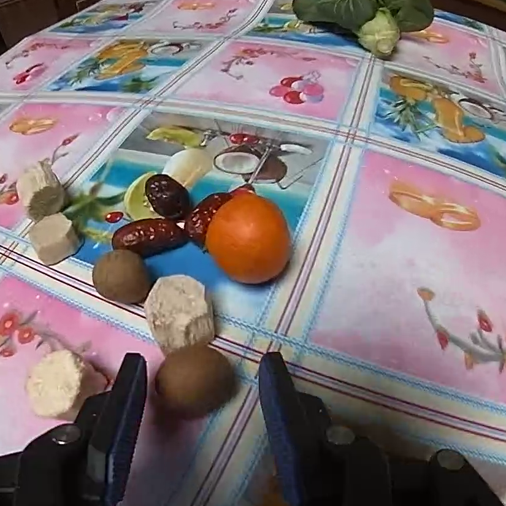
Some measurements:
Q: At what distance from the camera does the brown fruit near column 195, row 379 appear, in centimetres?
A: 11.4 centimetres
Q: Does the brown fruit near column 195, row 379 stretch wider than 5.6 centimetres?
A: No
